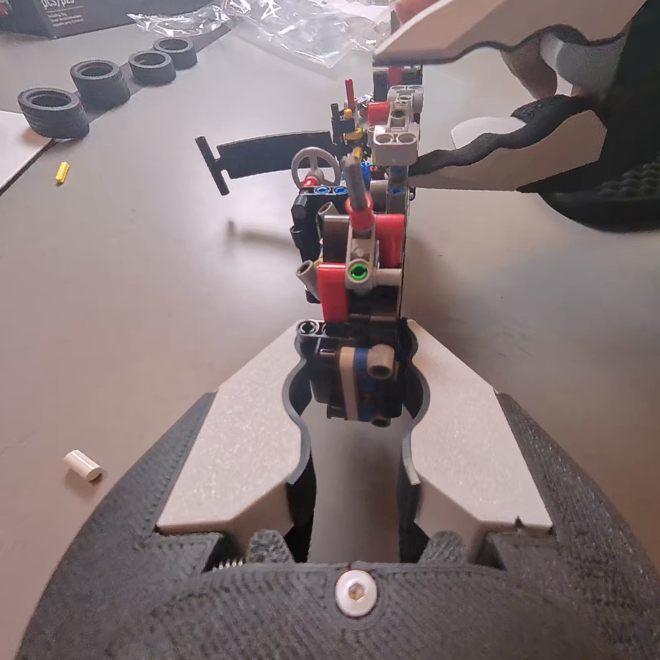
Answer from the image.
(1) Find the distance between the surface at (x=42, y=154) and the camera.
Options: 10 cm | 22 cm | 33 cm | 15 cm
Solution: 33 cm
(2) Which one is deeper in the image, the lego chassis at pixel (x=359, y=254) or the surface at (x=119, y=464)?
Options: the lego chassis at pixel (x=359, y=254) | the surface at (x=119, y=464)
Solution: the surface at (x=119, y=464)
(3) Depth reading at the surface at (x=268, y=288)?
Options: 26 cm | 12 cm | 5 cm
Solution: 26 cm
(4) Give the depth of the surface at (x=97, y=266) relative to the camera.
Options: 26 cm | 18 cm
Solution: 26 cm
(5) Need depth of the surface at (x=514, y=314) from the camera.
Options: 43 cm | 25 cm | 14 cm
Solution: 25 cm
